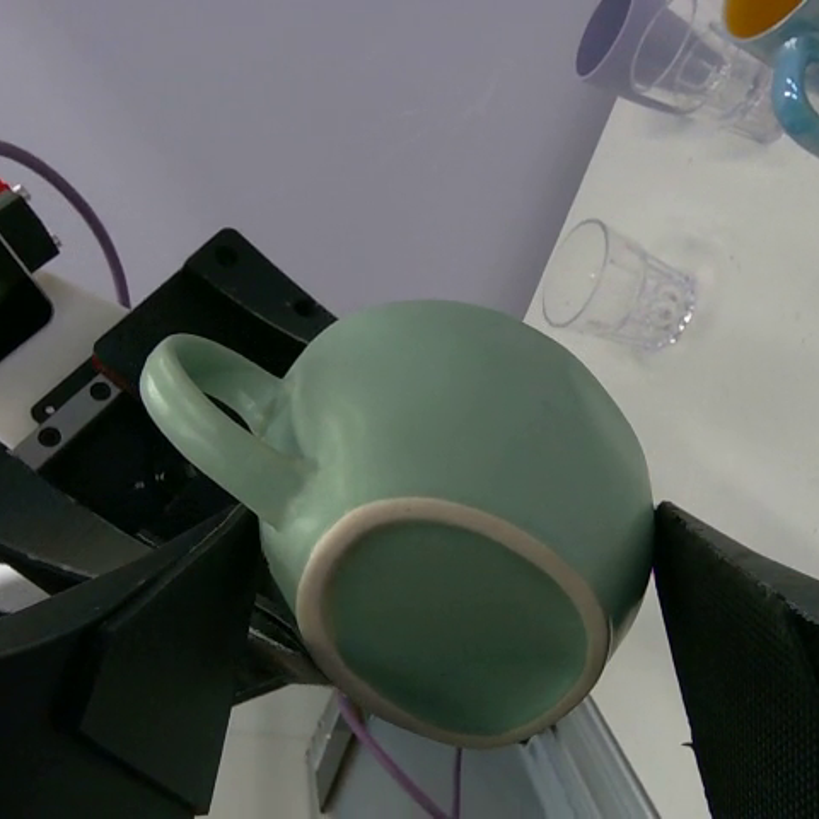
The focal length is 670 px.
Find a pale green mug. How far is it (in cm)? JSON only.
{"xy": [466, 495], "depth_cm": 9.9}
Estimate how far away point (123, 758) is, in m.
0.09
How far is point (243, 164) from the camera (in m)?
0.66
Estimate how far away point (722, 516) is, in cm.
42.4
